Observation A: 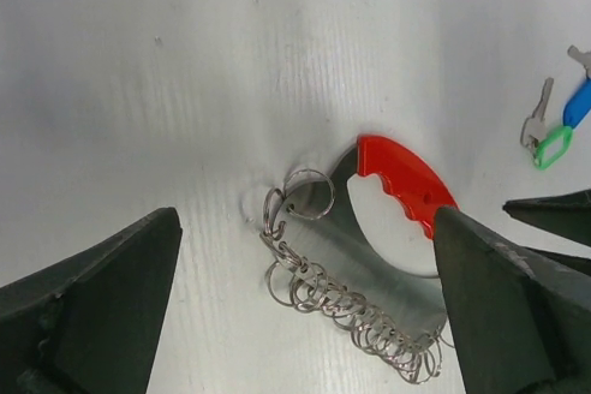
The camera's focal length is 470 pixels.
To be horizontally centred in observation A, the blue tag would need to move left.
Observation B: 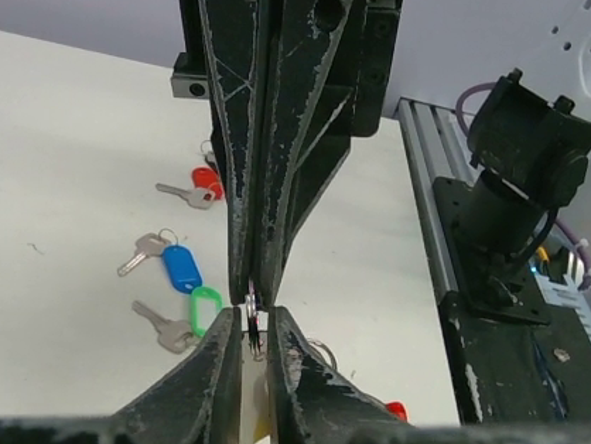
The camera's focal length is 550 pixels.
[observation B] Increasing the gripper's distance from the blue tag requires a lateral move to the right.
